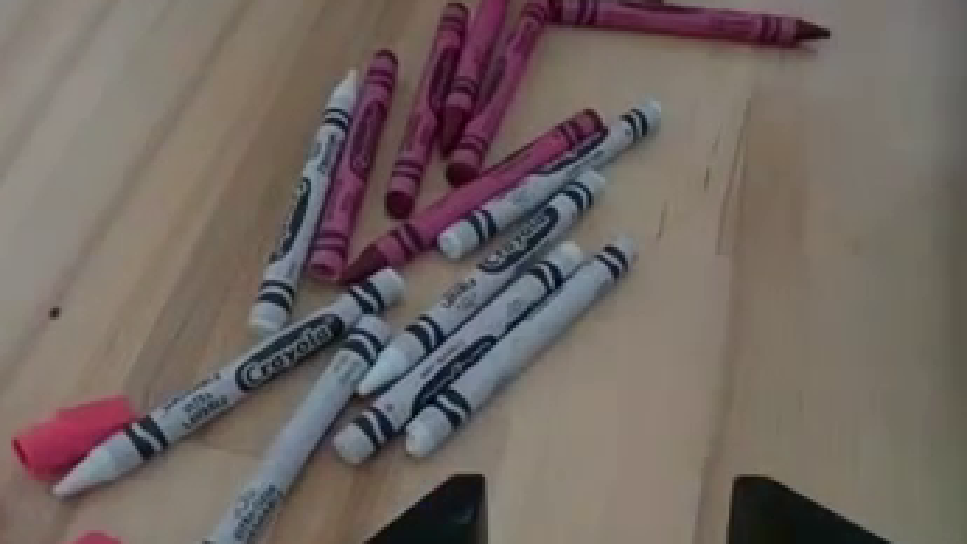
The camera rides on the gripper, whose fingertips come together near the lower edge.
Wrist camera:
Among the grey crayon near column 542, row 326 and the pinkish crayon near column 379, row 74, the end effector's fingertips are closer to the grey crayon.
